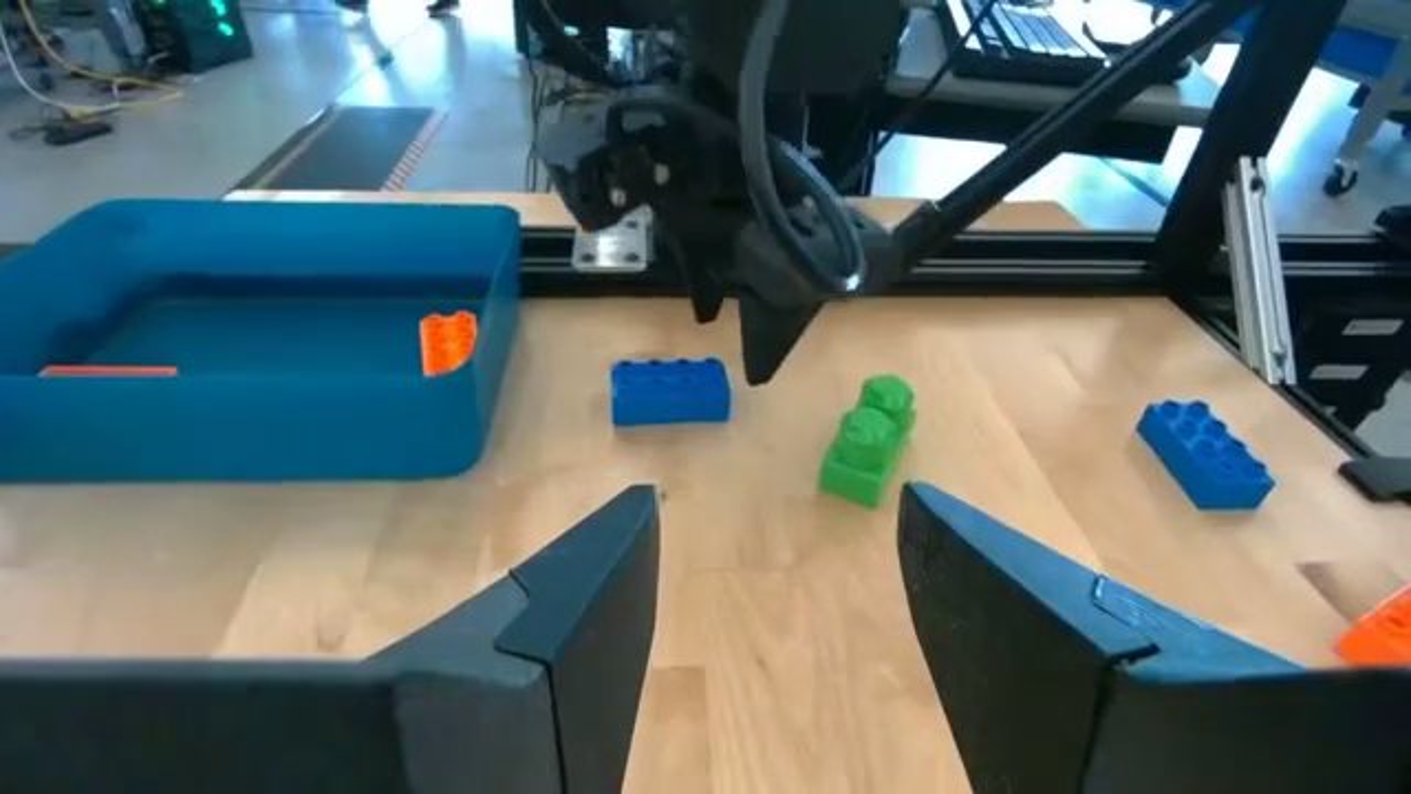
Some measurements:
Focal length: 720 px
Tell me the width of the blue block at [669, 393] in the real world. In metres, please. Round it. 0.03 m
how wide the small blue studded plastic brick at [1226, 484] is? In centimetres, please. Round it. 4 cm
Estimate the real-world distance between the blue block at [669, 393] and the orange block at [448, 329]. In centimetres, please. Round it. 14 cm
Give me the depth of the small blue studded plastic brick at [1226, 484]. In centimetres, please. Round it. 35 cm
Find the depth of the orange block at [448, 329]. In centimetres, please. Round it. 41 cm
